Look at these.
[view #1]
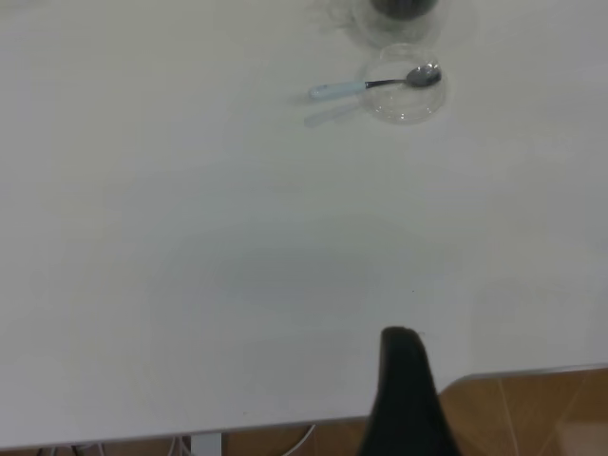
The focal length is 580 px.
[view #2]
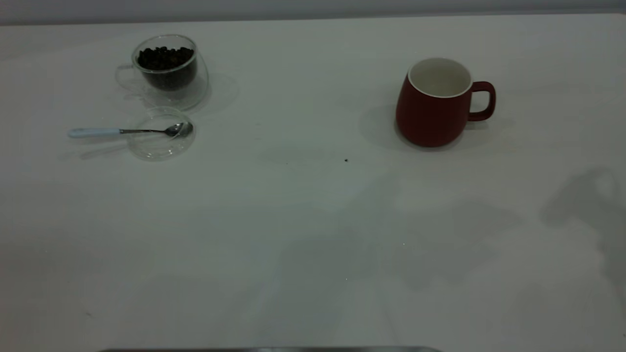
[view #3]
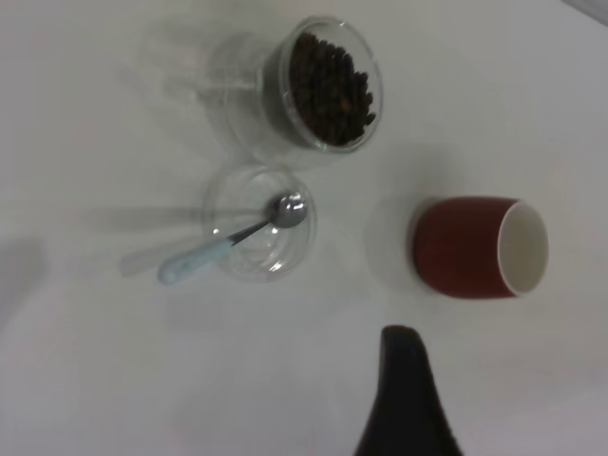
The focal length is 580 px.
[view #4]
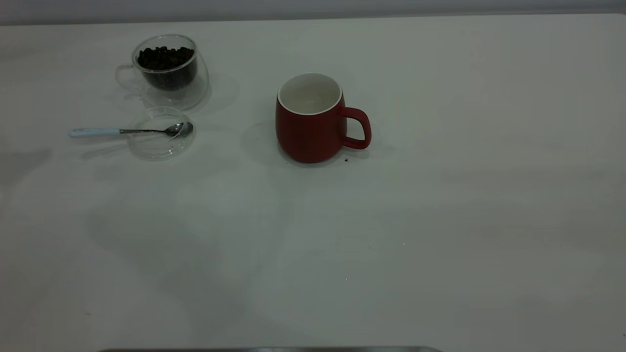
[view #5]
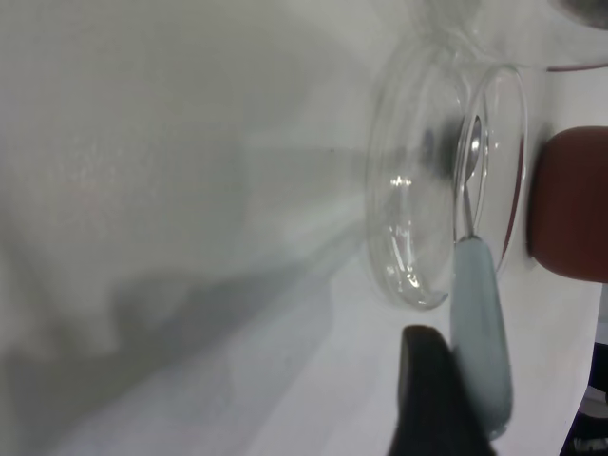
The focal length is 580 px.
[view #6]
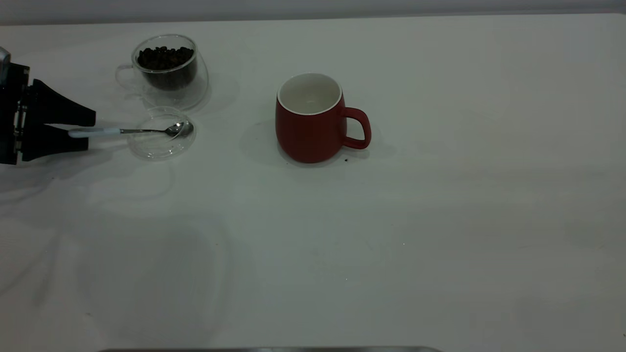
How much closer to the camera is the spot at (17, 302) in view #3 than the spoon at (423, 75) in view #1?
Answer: 25.3 cm
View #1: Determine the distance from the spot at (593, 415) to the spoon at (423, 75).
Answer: approx. 108.7 cm
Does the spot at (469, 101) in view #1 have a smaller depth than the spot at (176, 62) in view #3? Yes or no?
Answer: no
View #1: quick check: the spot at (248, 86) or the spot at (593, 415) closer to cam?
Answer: the spot at (248, 86)
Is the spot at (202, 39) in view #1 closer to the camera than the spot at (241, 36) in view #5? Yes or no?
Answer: no
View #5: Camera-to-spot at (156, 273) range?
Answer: approx. 10.8 cm
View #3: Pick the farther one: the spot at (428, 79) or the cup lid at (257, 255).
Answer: the spot at (428, 79)
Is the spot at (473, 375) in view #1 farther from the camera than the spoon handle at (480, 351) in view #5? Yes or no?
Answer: yes
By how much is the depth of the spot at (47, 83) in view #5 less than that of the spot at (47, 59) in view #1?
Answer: 50.9 cm
